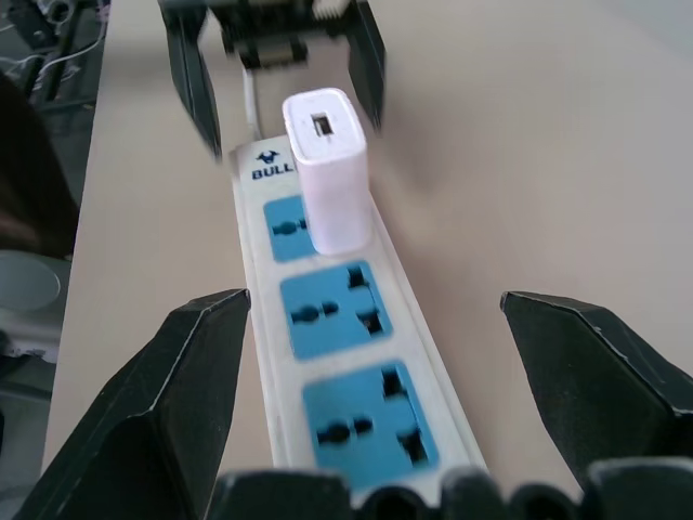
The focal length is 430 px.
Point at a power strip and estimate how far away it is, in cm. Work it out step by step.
Location: (316, 351)
Edge pixels: (258, 359), (413, 293)
Span in the image = sqrt((413 - 258)^2 + (359 - 293)^2) = 168 px
True span: about 5.7 cm
Distance = focal length * true span / span in the image = 430 * 5.7 / 168 = 14.6 cm
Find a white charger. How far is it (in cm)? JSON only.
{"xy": [323, 127], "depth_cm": 13.7}
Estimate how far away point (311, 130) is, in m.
0.137
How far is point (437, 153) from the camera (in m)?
0.249
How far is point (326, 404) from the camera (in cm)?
12.7
